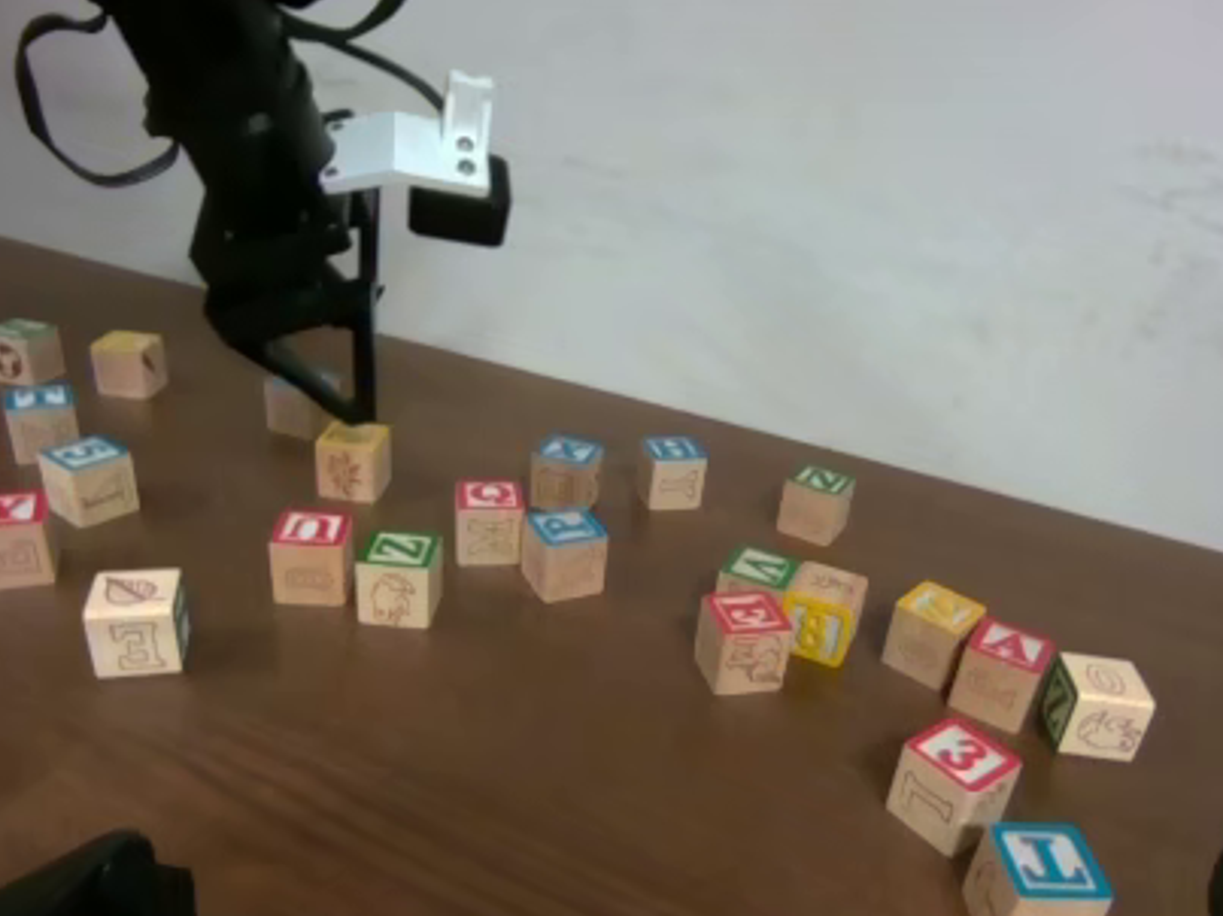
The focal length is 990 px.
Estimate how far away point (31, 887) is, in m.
0.08
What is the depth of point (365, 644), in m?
0.41
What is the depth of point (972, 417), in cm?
59.5
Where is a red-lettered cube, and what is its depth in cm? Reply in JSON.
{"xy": [745, 629], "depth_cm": 39.1}
